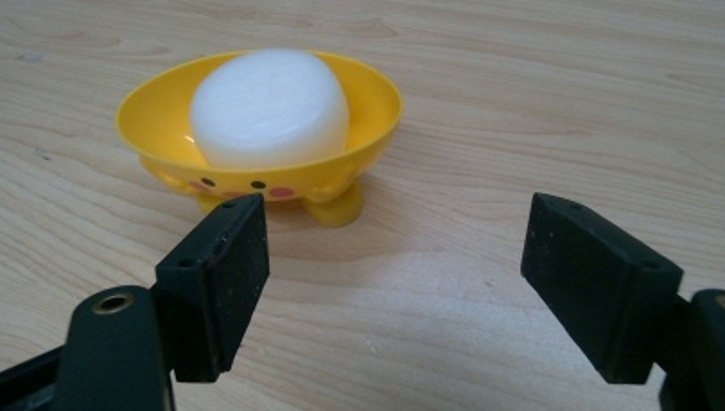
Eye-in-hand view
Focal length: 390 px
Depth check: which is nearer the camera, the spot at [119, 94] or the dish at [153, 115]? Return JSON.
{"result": "dish at [153, 115]"}

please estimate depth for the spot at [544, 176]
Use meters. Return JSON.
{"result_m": 0.200}

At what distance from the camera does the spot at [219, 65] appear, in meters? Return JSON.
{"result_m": 0.191}

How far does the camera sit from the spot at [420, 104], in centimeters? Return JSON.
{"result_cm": 23.7}

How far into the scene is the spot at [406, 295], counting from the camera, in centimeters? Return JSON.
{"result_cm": 17.1}

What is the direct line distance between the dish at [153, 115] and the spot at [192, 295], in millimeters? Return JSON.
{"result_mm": 147}

